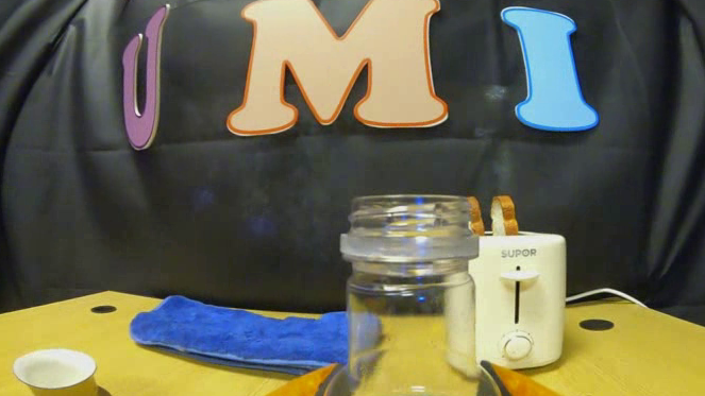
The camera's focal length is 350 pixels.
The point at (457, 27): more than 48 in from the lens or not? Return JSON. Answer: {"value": false}
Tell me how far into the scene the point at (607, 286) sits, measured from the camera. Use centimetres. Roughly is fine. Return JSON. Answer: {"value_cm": 49}
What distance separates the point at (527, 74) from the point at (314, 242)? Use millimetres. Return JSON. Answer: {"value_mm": 523}
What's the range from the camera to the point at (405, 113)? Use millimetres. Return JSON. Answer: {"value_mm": 559}
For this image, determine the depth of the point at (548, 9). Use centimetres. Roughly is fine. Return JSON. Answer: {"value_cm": 53}
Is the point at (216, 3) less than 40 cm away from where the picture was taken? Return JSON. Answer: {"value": false}
